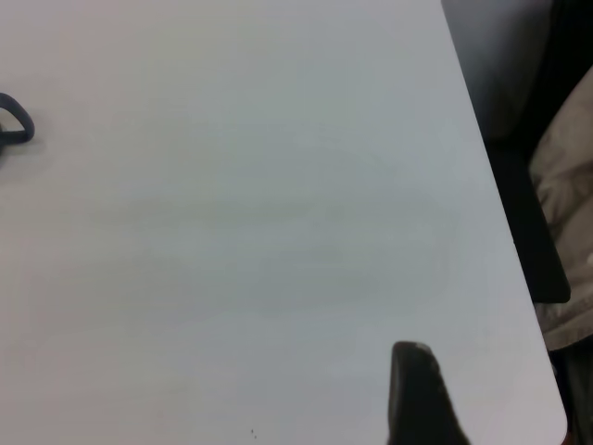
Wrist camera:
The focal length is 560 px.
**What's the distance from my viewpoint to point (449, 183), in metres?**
0.570 m

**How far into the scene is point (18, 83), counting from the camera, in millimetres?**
614 mm

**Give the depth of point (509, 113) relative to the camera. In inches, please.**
39.9 in

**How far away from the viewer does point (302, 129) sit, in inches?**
23.6 in

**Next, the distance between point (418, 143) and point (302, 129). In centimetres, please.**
12.3 cm

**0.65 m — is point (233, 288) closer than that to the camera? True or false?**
true

